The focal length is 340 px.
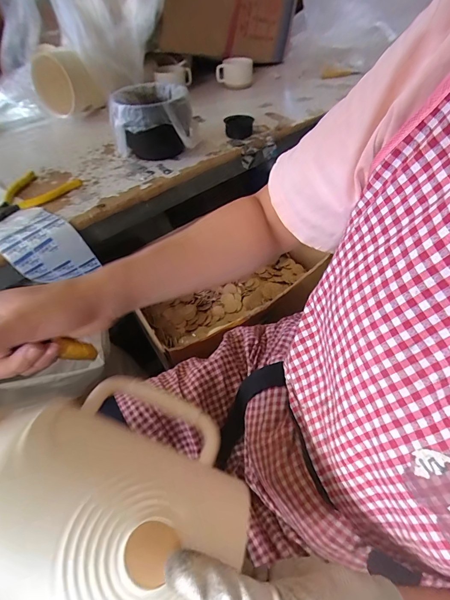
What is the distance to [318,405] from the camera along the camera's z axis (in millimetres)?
287

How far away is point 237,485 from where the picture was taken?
271 millimetres

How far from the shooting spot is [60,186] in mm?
639

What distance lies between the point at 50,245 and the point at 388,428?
1.719ft

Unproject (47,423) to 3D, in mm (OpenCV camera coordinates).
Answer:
(-119, 82, 225)

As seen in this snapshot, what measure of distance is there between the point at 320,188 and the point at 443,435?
8.20 inches

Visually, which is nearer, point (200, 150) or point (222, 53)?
point (200, 150)

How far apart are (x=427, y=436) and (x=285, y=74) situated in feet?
4.26

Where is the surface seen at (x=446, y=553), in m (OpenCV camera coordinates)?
(0.127, 0.145, 0.192)

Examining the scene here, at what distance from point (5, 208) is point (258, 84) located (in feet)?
3.00

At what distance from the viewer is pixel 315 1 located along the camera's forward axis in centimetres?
97.7

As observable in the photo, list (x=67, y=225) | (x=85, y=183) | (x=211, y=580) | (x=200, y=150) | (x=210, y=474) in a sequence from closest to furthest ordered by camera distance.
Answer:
(x=211, y=580) < (x=210, y=474) < (x=67, y=225) < (x=85, y=183) < (x=200, y=150)

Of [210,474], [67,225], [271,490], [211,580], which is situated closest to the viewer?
[211,580]

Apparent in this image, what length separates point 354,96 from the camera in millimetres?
271

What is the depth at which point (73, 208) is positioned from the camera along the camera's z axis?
0.58m

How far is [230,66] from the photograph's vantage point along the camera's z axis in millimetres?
1051

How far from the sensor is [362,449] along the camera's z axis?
0.23 metres

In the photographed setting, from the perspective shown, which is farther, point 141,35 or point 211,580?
point 141,35

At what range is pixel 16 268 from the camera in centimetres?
51.4

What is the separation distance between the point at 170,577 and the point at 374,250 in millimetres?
231

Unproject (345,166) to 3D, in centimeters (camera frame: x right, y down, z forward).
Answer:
(9.7, -10.7, 26.9)

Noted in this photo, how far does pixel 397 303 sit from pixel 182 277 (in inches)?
7.88

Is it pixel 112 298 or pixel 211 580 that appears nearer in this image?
pixel 211 580
